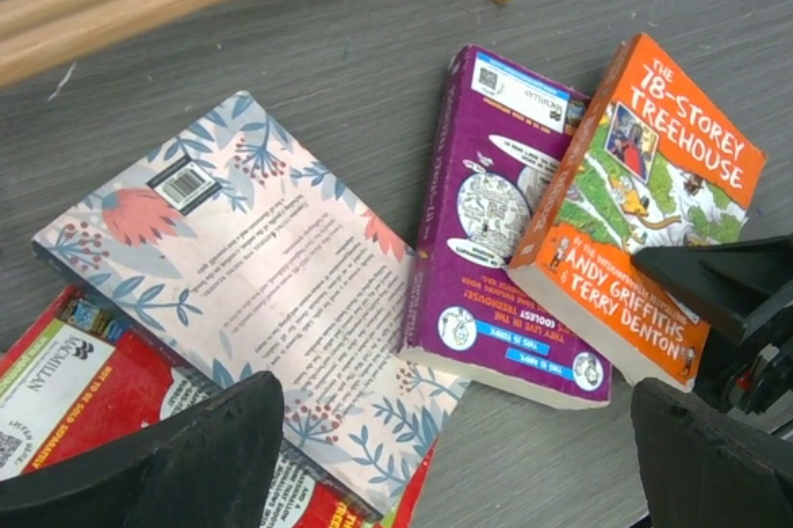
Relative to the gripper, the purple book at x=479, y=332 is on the right.
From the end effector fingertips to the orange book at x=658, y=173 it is 0.266 meters.
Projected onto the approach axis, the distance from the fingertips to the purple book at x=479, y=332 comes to 0.110 meters.
